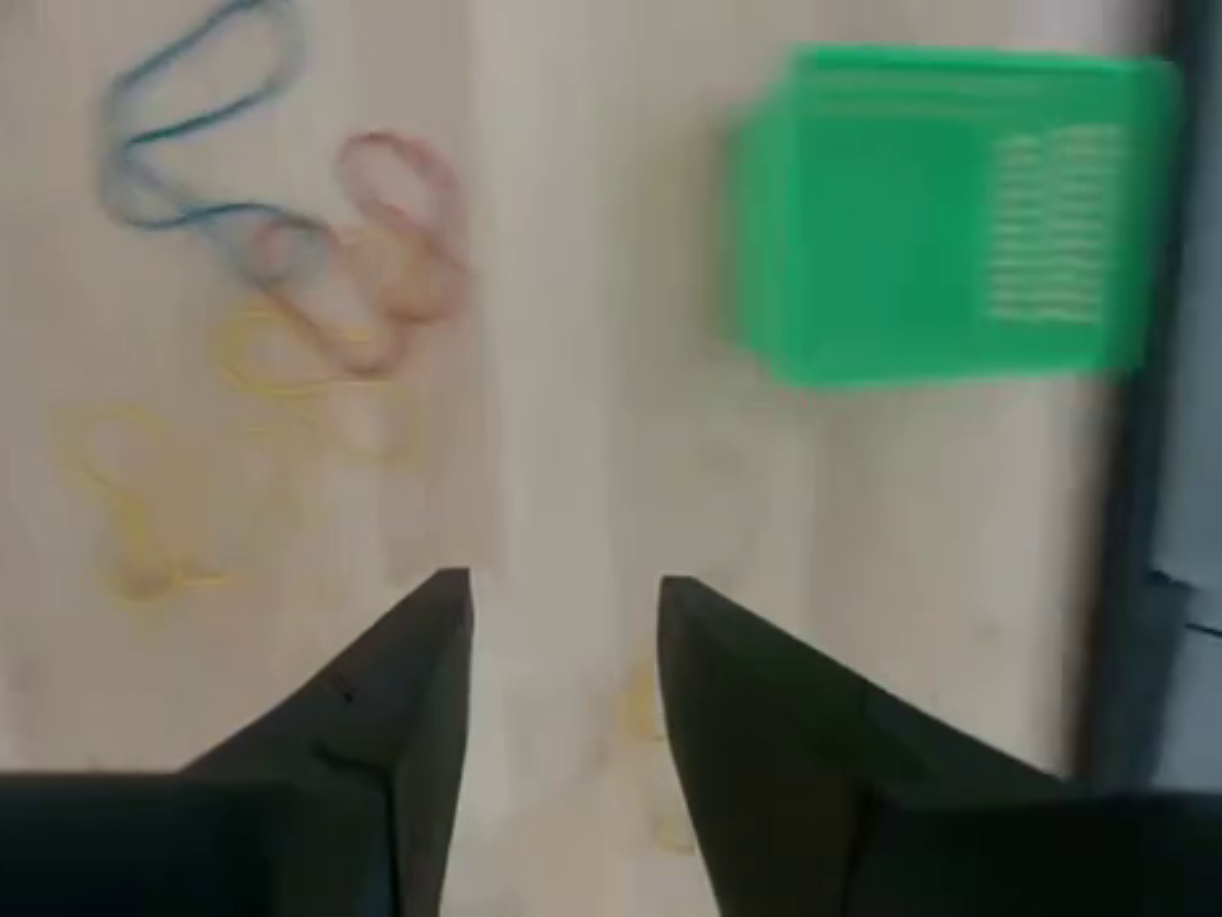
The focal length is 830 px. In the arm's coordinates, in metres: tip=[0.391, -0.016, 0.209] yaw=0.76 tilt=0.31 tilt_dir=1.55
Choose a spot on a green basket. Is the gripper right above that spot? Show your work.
Green basket: at (945, 174)
Going straight down, the gripper lands at: (400, 432)
Gap right in the image ≈ 0.233 m
Gap up in the image ≈ 0.107 m
Image right, in the arm's axes = (cos(yaw), sin(yaw)) = (cos(0.76), sin(0.76)) = (0.725, 0.689)
Image up, in the arm's axes = (-sin(yaw), cos(yaw)) = (-0.689, 0.725)
Move = gap right × image right + gap up × image up = 0.233 × (0.725, 0.689) + 0.107 × (-0.689, 0.725) = (0.095, 0.238) m
Goal = tip + move = (0.391, -0.016) + (0.095, 0.238) = (0.486, 0.222) m
Distance to move = √(0.095² + 0.238²) = 0.256 m
Lined up (within 0.02 m)? 0.256 ≥ 0.02, so no
